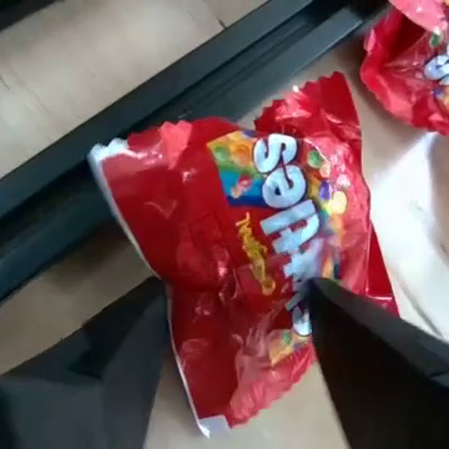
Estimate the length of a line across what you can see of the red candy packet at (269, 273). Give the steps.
True span ≈ 6.4 cm
Endpoints: (216, 117), (303, 372)
Apparent span = √((303 − 216)² + (372 − 117)²) = 269 px
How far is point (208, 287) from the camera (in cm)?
8.8
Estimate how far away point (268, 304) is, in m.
0.088
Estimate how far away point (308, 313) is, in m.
0.095
